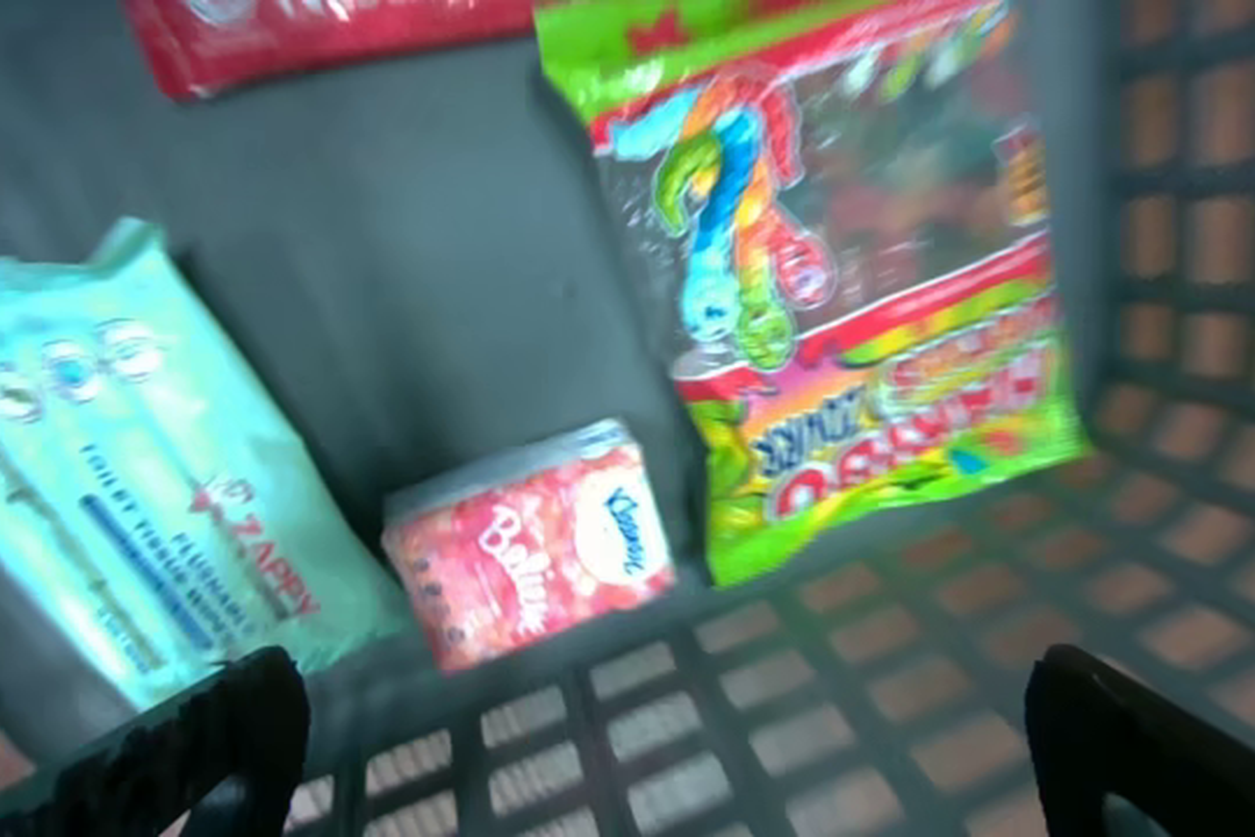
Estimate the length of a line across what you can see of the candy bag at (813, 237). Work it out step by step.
Actual span: about 12.2 cm
Edges: (642, 295), (1040, 161)
Span in the image = sqrt((1040 - 642)^2 + (295 - 161)^2) = 420 px
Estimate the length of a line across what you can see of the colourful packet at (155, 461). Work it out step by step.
Actual span: about 7.6 cm
Edges: (0, 566), (262, 390)
Span in the image = sqrt((262 - 0)^2 + (566 - 390)^2) = 316 px
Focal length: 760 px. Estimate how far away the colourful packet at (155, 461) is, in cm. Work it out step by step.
Depth = focal length * actual span / span in the image = 760 * 7.6 / 316 = 18.3 cm
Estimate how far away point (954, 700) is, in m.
0.20
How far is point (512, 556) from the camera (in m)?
0.20
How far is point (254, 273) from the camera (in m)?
0.19
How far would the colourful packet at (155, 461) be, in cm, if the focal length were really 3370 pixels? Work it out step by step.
Depth = focal length * actual span / span in the image = 3370 * 7.6 / 316 = 81.1 cm
